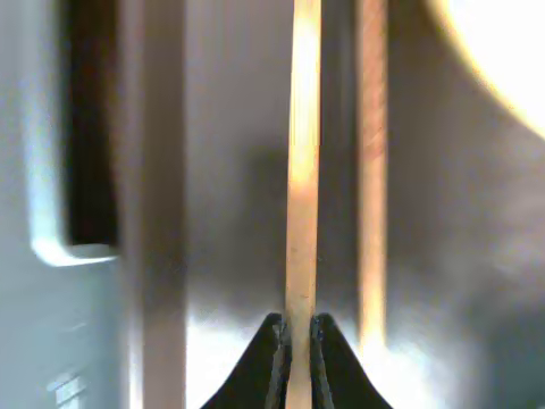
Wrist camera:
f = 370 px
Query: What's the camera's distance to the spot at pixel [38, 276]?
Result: 10 cm
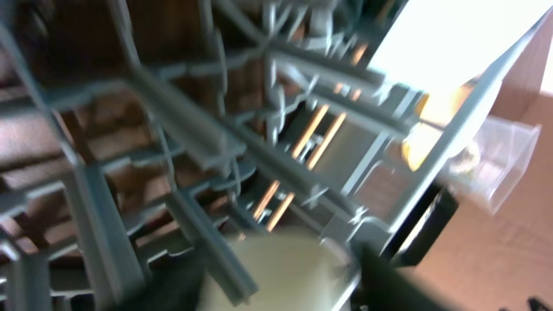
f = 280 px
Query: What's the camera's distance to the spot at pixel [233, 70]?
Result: 17 cm
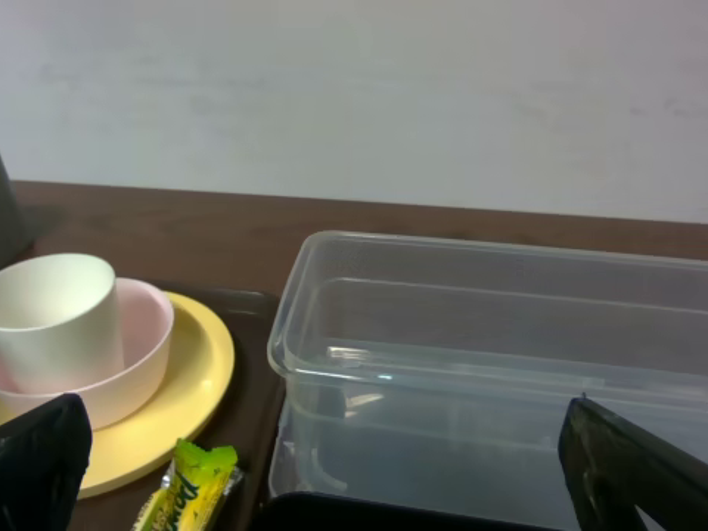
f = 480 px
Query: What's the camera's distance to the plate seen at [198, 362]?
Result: 34 cm
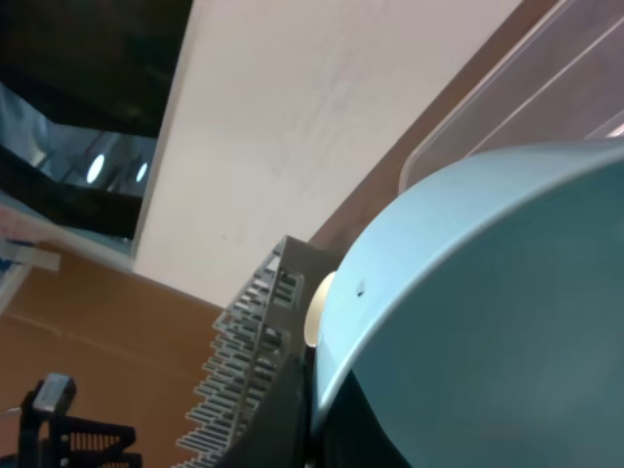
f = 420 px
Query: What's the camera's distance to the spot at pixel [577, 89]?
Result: 27 cm
